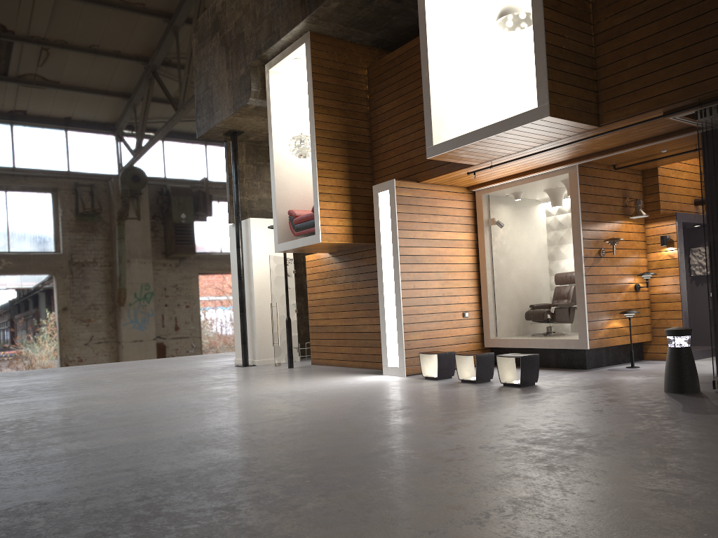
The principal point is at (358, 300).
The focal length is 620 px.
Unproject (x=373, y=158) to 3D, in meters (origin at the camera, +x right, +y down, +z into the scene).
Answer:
(0.25, -2.48, 10.90)

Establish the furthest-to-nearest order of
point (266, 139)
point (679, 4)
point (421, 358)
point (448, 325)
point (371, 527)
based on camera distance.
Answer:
point (266, 139), point (448, 325), point (421, 358), point (679, 4), point (371, 527)

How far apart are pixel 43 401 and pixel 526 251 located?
8.19 m

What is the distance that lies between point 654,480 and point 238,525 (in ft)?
7.63

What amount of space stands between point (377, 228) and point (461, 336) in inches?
89.8

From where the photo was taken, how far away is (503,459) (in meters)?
4.20

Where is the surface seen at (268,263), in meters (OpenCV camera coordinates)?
(-1.98, -0.80, 13.67)

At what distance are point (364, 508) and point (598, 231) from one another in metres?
7.24

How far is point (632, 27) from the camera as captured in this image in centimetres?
693

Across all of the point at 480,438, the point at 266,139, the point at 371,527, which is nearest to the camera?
the point at 371,527

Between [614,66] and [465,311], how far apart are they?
14.9 feet

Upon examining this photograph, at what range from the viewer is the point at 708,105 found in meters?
6.48

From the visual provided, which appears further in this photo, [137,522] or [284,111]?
[284,111]

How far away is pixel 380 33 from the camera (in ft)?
34.6

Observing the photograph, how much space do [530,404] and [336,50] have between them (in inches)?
281

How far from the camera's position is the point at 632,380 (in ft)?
25.4

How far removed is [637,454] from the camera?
412 cm

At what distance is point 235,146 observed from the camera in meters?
13.5

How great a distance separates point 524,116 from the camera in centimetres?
704

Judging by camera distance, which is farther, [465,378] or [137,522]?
[465,378]

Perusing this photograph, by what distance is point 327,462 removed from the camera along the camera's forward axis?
172 inches

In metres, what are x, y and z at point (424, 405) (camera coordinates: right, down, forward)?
(0.70, 1.14, 6.67)
